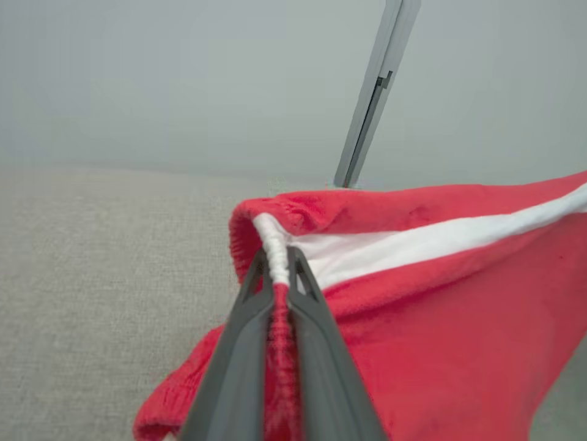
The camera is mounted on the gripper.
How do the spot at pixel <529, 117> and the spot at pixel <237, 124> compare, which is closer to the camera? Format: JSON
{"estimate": "spot at pixel <237, 124>"}
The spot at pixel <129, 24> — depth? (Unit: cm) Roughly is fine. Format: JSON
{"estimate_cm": 50}
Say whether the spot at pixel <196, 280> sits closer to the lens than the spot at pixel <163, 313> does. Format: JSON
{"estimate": false}
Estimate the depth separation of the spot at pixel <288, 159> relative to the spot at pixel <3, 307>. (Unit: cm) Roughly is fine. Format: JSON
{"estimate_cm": 51}
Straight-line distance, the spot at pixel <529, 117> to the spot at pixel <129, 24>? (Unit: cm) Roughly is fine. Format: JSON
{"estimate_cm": 90}
